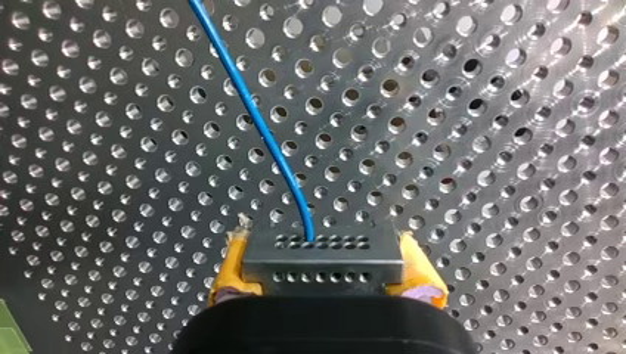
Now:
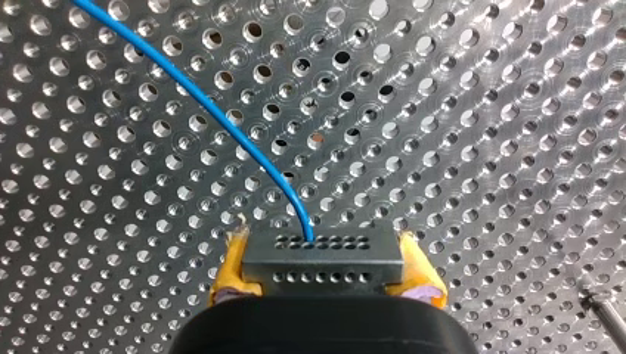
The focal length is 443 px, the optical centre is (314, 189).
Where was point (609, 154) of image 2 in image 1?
out of view
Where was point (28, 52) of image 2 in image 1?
[287, 94]
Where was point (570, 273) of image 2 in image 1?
out of view
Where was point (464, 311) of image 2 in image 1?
out of view
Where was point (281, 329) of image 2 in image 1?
on the gripper
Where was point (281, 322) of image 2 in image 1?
on the gripper
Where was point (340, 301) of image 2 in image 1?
on the gripper
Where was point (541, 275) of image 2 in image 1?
out of view
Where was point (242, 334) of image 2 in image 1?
on the gripper
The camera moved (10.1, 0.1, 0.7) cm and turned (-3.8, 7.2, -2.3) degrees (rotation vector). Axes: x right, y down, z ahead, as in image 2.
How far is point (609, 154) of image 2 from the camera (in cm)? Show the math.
In image 1: out of view, so can't triangulate
Depth ≈ 23.8 cm
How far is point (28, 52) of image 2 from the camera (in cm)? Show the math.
In image 1: (287, 94)
Lens distortion: small
With the camera's turn undone = (287, 94) rotated by (3.8, -7.2, 2.3) degrees = (234, 59)
Disparity in x = 234 − 28 = 206 px
Pixels from centre = 234 − 314 = -80 px
Depth = (focal length × move right − pixels from centre × move ahead) ÷ disparity = (443 × 10.1 − (-80) × 0.7) ÷ 206 = (4474.3 − (-56)) ÷ 206 = 4530.3 ÷ 206 = 22.0 cm
